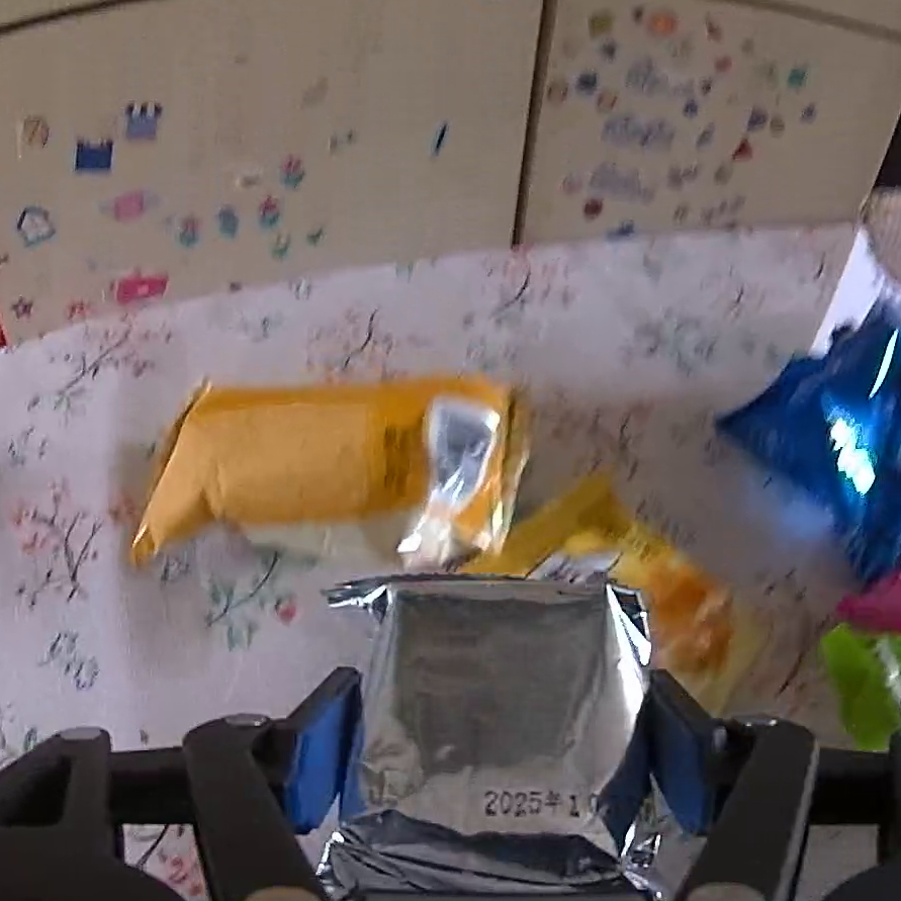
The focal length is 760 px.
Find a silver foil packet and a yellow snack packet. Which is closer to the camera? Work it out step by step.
Silver foil packet: at (499, 766), depth ~ 11.7 cm
Yellow snack packet: at (706, 638), depth ~ 20.9 cm
Depths: 11.7 < 20.9
Closer to the camera: silver foil packet
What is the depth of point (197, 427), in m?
0.219
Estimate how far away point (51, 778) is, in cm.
7.7
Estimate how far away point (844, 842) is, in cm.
18.5
